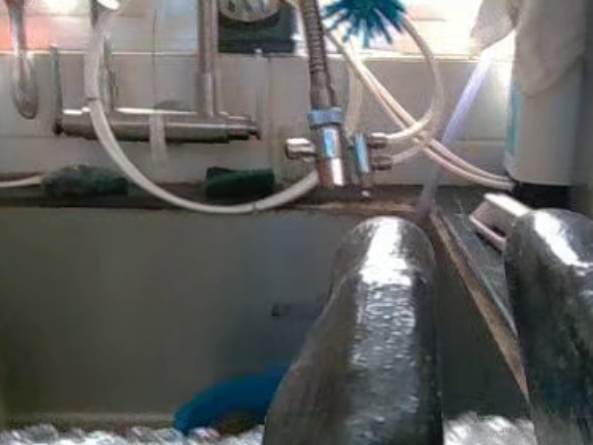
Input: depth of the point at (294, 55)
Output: The point at (294, 55) sits about 61.5 centimetres away.
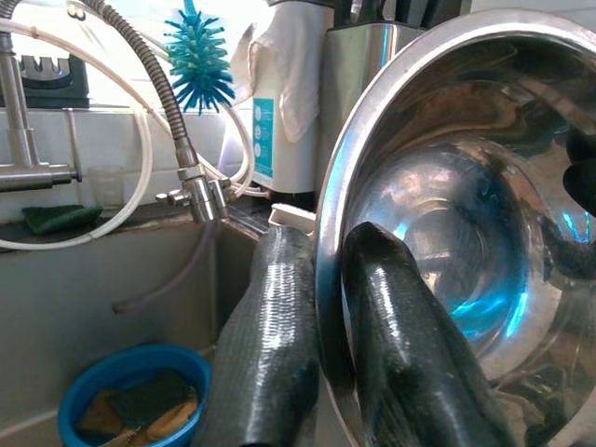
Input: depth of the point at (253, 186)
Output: The point at (253, 186) sits about 55.3 centimetres away.
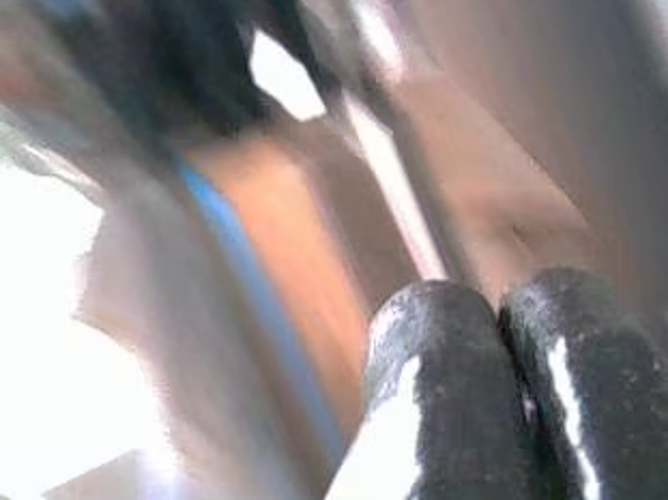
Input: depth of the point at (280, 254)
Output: The point at (280, 254) sits about 34.7 centimetres away.
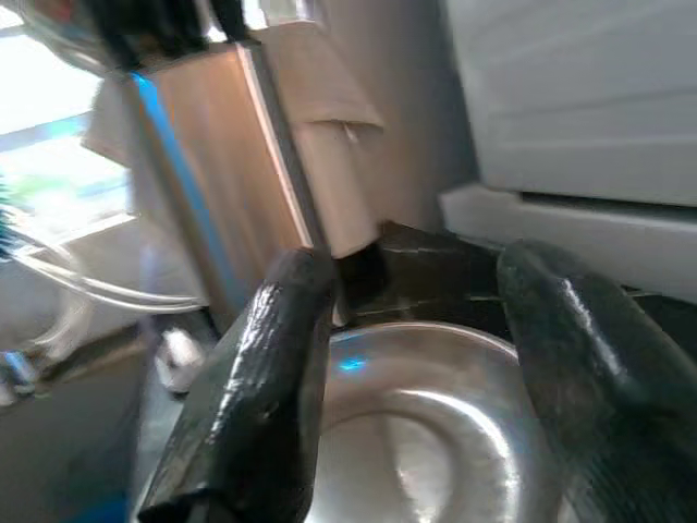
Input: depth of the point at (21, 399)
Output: The point at (21, 399) sits about 45.4 centimetres away.
